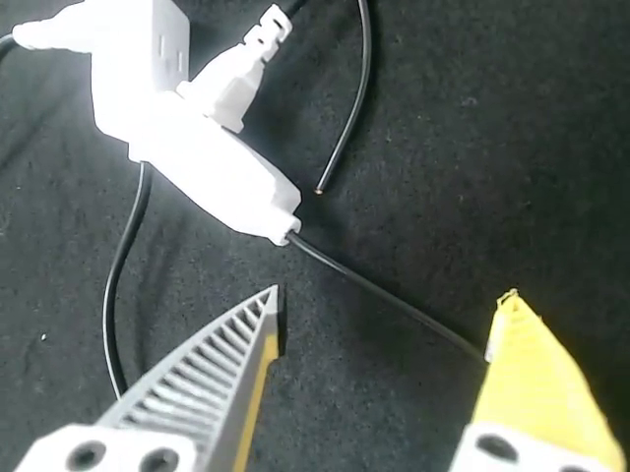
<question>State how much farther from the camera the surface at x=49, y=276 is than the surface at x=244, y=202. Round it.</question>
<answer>About 5 cm.</answer>
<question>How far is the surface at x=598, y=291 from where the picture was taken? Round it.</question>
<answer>Around 12 cm.</answer>
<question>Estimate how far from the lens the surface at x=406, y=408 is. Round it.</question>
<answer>The depth is 13 cm.</answer>
